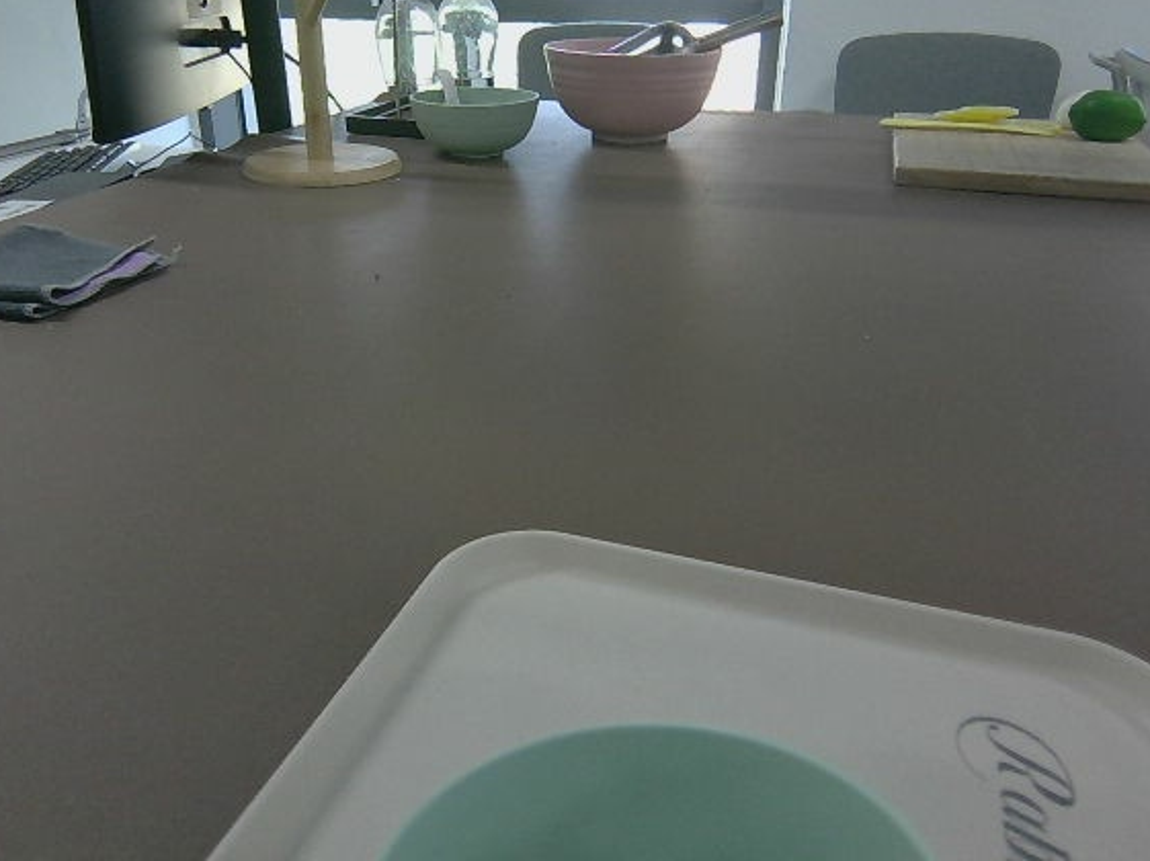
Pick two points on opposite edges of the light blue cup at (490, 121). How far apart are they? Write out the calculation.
Physical size ≈ 11.5 cm
Edges: (417, 121), (531, 121)
Apparent size = 531 - 417 = 114 px
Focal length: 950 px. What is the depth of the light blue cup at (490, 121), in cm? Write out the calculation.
Distance from the camera = focal length · physical size / apparent size = 950 · 11.5 / 114 = 95.8 cm
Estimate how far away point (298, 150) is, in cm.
95.4
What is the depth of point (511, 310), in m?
0.564
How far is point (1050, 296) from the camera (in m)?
0.584
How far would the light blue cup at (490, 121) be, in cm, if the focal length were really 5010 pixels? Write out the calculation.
Distance from the camera = focal length · physical size / apparent size = 5010 · 11.5 / 114 = 505.4 cm
